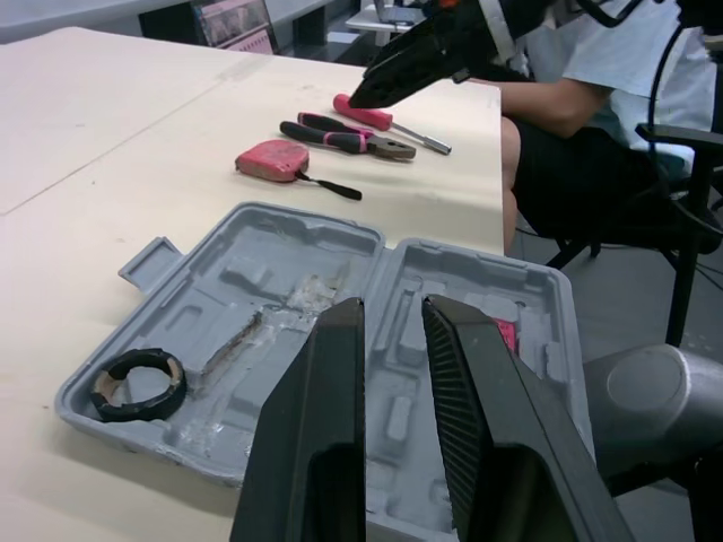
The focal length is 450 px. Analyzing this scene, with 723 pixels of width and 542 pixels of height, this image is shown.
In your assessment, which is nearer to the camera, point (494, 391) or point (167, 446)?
point (494, 391)

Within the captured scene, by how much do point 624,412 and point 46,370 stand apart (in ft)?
1.27

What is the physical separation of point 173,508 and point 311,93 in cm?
55.7

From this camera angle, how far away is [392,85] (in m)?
0.36

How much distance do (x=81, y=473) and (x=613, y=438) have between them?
13.92 inches

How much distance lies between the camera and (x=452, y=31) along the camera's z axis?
0.32 metres

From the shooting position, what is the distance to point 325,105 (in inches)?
23.06

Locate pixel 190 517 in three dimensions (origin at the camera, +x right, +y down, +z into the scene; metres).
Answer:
(-0.071, 0.102, 0.185)

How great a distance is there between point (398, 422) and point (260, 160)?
289 millimetres

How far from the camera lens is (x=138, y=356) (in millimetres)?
230

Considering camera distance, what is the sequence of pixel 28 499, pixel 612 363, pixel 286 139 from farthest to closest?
pixel 286 139 > pixel 612 363 > pixel 28 499

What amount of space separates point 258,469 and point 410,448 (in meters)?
0.16

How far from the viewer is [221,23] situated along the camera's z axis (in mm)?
1006

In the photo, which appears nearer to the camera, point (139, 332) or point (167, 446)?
point (167, 446)

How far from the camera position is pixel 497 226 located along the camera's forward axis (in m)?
0.39

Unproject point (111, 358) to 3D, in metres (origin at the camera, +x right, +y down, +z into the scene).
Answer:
(-0.128, 0.044, 0.227)

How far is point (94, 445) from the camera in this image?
20.6 centimetres

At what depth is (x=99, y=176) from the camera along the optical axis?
0.40 metres

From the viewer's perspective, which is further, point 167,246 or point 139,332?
point 167,246

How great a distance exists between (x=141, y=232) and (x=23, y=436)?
0.17 m

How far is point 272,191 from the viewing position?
1.327 feet

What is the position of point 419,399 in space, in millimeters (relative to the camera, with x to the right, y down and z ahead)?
(31, 65, 230)

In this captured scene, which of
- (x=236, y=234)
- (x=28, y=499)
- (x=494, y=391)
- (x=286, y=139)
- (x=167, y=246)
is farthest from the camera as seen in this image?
(x=286, y=139)
